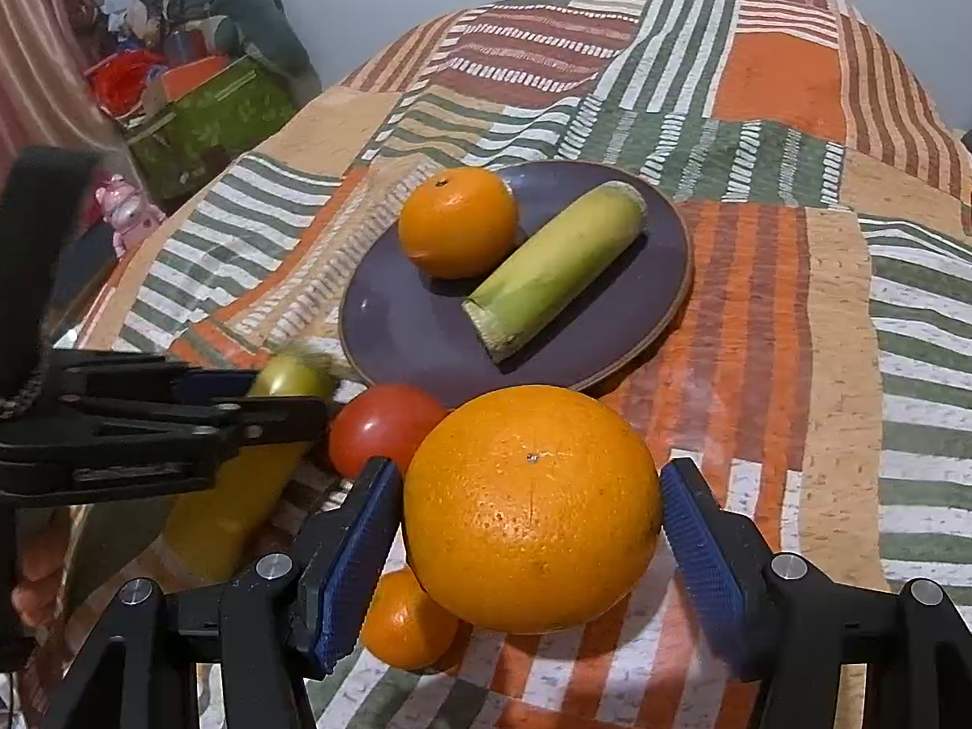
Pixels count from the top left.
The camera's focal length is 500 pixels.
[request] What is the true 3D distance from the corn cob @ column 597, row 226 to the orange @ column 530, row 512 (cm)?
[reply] About 17.3 cm.
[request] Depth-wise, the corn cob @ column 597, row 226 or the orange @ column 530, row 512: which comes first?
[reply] The orange.
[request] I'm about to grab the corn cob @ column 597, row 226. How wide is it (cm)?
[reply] About 3.6 cm.
